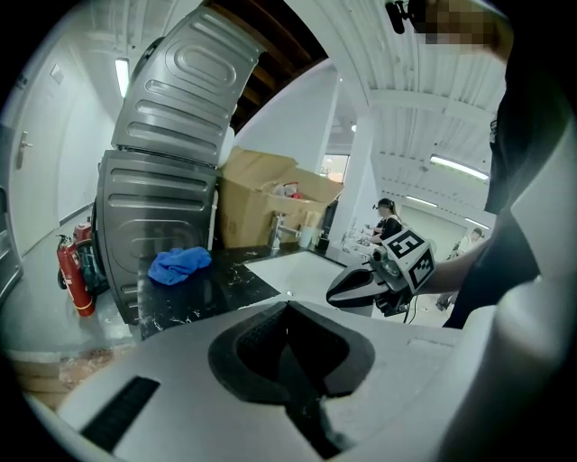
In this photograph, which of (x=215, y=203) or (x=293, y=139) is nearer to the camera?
(x=215, y=203)

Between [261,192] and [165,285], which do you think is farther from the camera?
[261,192]

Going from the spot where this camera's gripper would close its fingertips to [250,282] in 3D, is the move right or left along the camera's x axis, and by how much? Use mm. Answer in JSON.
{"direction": "left", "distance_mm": 103}

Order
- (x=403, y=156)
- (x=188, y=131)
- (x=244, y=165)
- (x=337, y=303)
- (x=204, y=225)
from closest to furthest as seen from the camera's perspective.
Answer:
(x=337, y=303)
(x=188, y=131)
(x=204, y=225)
(x=244, y=165)
(x=403, y=156)

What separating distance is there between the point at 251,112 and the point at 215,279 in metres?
2.049

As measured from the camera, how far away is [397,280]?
0.177 metres

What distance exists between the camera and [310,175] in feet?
3.603

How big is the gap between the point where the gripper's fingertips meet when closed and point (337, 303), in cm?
14.4

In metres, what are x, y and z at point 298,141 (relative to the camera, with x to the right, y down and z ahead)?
(0.114, -0.919, 1.231)

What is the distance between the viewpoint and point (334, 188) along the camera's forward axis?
1.006 metres

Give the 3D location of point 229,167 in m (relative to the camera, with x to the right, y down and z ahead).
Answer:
(-0.346, -0.383, 0.731)

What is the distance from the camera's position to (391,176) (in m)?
3.460

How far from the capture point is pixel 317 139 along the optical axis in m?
1.123

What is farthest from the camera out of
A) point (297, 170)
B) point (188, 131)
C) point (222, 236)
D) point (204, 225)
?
point (297, 170)

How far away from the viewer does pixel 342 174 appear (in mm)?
3367

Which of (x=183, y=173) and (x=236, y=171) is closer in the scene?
(x=183, y=173)

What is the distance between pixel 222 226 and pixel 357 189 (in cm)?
173.1

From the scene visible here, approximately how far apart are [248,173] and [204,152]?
0.762 ft

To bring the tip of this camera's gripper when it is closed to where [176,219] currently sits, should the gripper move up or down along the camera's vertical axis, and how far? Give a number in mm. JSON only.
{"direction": "up", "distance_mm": 107}

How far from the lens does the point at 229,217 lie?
0.689 m

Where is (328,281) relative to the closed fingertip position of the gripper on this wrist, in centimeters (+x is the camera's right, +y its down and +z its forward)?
(13.3, 11.9, 33.2)

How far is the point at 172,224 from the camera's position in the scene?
0.503 m

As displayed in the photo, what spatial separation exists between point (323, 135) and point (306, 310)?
4.653 feet

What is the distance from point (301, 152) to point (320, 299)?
4.304 feet

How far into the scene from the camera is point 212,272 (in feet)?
1.053

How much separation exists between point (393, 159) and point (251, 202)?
3.773 m

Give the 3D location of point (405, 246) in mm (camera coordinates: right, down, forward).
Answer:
(197, 25, 186)
